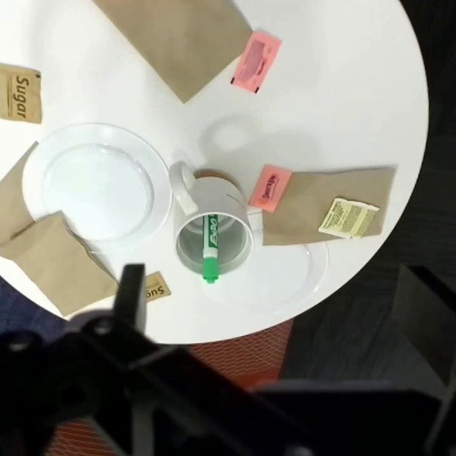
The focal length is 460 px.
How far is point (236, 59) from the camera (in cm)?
51.0
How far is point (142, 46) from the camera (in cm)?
49.9
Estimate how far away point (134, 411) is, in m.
0.10
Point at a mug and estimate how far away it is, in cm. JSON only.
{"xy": [208, 195], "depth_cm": 51.6}
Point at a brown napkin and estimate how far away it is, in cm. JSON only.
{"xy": [188, 33], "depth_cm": 49.3}
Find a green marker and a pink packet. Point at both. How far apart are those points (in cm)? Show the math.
Green marker: at (211, 268), depth ≈ 51.7 cm
Pink packet: at (258, 56), depth ≈ 50.9 cm
Offset across the image ≈ 23.9 cm
Depth offset = 51.7 − 50.9 = 0.8 cm
Straight-line distance = √(offset across the image² + depth offset²) = √(23.9² + 0.8²) = 23.9 cm
